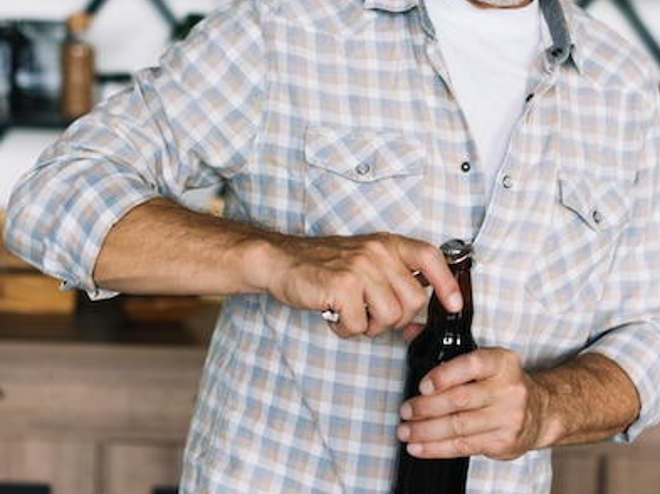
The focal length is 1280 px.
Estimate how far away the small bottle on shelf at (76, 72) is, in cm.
311.5
